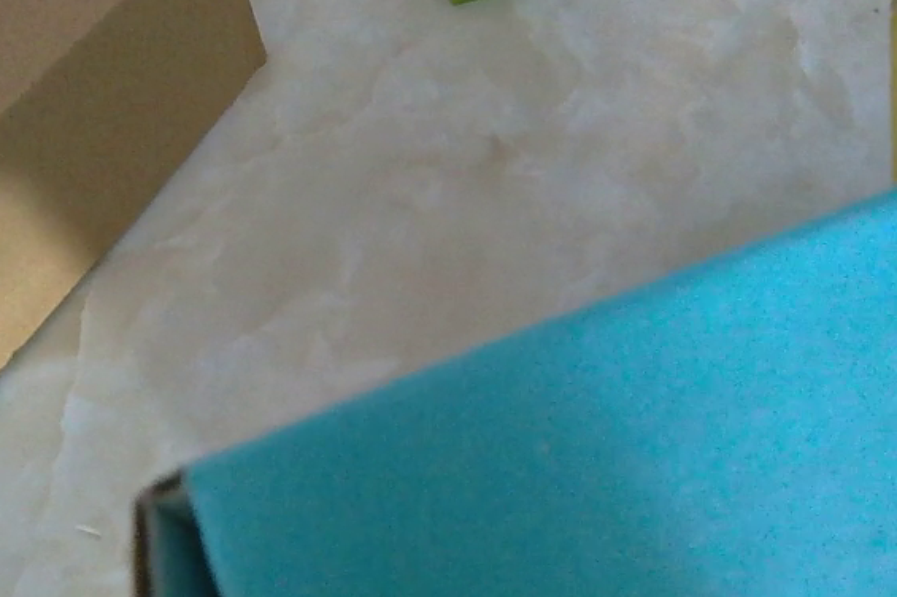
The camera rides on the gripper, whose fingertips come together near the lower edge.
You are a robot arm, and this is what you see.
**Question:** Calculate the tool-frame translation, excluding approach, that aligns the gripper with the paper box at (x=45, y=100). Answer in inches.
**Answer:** left by 3.3 in, up by 2.5 in

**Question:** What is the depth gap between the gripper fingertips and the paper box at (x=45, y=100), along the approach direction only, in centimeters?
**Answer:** 9.4 cm

